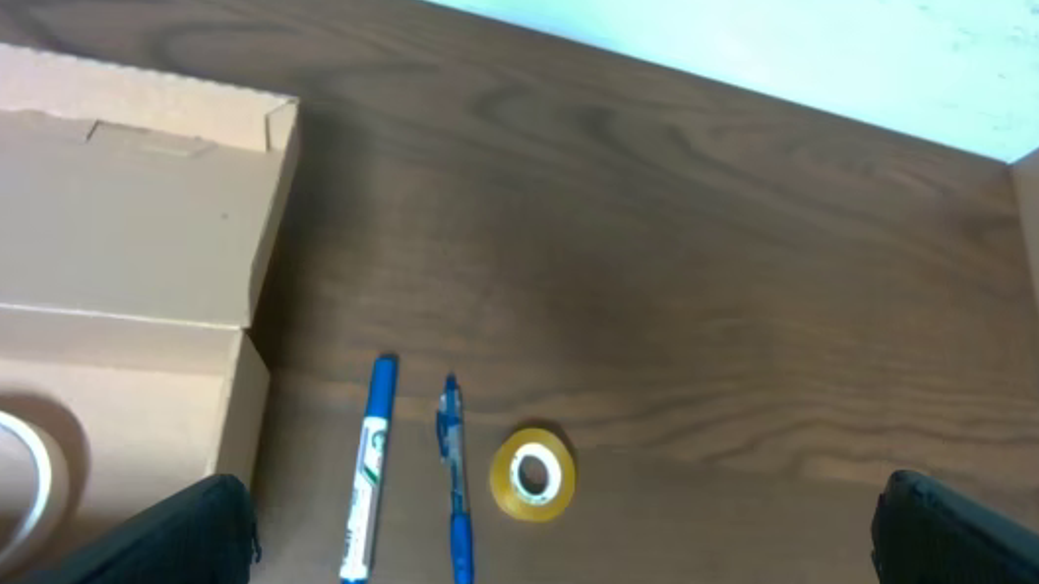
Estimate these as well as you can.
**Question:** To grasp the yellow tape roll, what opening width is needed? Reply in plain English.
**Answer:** From the image, the width of the yellow tape roll is estimated at 0.055 m.

